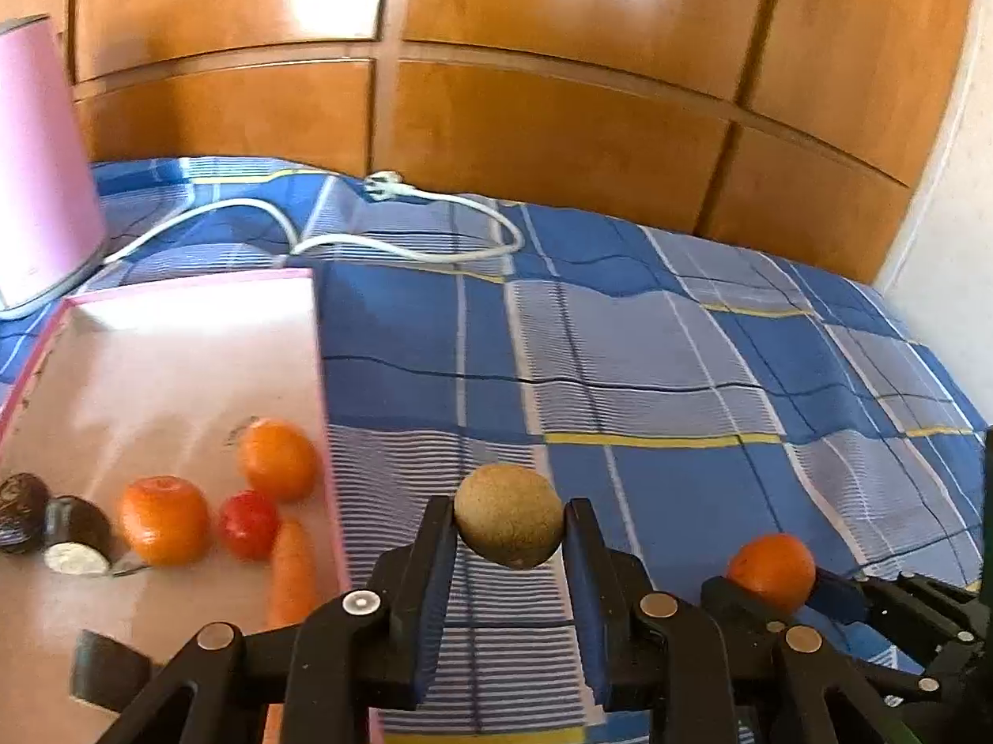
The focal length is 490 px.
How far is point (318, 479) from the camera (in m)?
0.20
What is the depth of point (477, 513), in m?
0.11
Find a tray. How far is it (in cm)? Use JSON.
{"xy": [261, 373], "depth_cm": 25.0}
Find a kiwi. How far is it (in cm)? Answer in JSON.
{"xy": [508, 516], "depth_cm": 10.9}
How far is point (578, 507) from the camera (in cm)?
11.4
